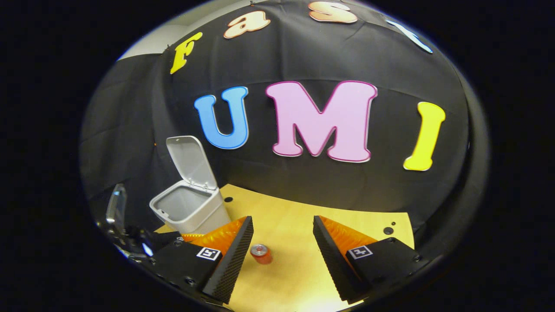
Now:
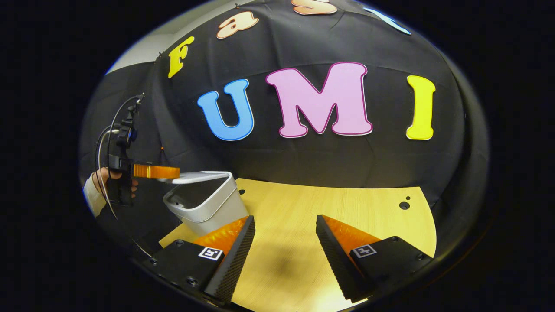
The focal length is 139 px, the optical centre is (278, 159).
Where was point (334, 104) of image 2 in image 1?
[334, 127]
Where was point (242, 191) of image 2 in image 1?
[229, 199]
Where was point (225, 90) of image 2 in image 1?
[223, 96]
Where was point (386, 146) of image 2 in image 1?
[380, 173]
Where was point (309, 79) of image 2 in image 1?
[312, 96]
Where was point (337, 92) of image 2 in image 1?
[340, 114]
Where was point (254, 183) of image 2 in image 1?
[243, 191]
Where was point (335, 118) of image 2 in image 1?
[332, 142]
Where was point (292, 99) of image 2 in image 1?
[290, 116]
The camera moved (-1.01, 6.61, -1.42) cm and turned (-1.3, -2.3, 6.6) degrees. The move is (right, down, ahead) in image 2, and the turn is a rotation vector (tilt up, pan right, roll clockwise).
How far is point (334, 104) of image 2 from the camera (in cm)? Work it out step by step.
Same point in image 1: (334, 127)
Lens distortion: too large to triangulate
Depth by eye ≈ 42.7 cm
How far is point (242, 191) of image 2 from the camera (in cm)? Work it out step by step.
Same point in image 1: (229, 199)
Lens distortion: too large to triangulate
Depth by eye ≈ 82.2 cm
